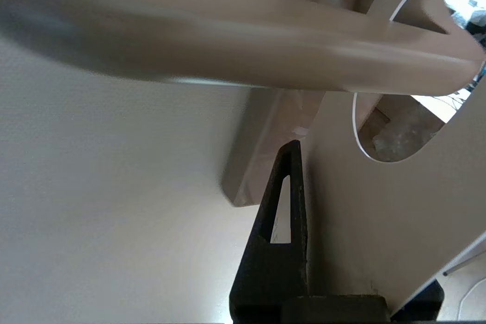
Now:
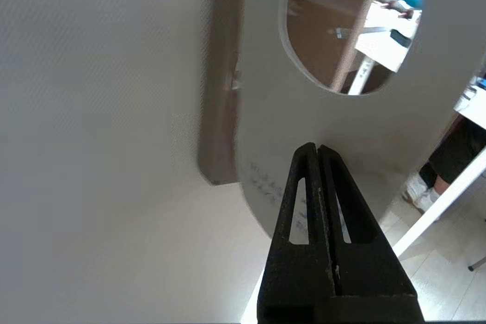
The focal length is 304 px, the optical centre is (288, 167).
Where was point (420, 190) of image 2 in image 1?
hidden
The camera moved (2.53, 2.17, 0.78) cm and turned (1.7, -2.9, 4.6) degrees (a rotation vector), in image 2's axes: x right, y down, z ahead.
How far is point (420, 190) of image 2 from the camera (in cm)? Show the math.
In image 1: hidden, so can't triangulate
Depth by eye ≈ 150.7 cm
